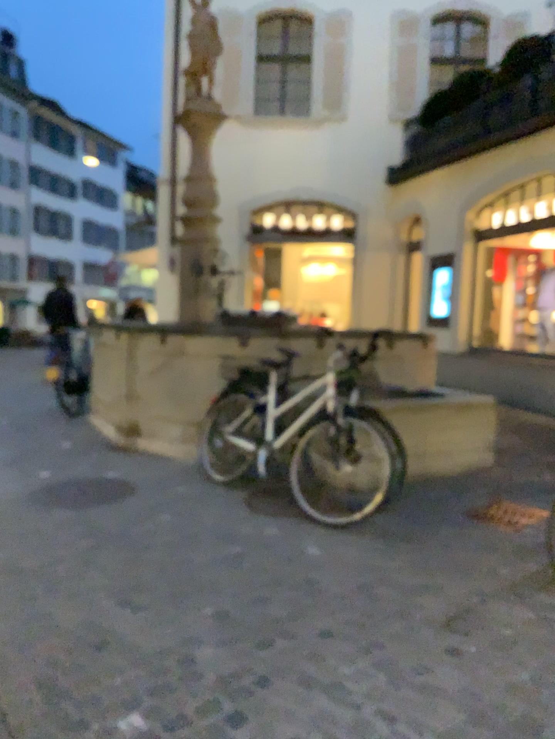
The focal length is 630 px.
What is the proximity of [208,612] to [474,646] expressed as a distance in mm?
1073

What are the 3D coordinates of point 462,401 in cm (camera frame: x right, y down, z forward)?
(144, 31, 483)

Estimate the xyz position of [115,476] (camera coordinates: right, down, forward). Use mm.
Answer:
(-1202, 861, 4680)

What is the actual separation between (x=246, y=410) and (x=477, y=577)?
6.89 ft

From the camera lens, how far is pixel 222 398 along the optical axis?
16.1ft

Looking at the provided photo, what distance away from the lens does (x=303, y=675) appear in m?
2.21

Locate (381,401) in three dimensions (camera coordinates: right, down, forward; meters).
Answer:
(0.79, 0.30, 4.72)

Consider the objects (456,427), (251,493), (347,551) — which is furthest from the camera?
(456,427)

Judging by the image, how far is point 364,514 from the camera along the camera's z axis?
3652mm

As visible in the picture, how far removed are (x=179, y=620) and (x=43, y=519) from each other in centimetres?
153

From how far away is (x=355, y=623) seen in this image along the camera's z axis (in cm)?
256

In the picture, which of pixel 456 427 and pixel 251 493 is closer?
pixel 251 493

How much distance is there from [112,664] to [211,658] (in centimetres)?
36

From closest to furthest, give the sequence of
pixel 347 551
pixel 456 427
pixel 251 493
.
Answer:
pixel 347 551, pixel 251 493, pixel 456 427

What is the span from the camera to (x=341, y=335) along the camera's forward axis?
4.25 metres

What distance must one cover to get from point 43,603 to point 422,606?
64.7 inches

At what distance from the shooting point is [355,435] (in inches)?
151

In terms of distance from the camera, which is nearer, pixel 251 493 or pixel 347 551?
pixel 347 551

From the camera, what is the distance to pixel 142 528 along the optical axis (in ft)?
11.7

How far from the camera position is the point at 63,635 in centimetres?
247

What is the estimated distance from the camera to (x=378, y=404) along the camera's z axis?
15.3ft

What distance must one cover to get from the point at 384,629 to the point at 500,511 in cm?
165
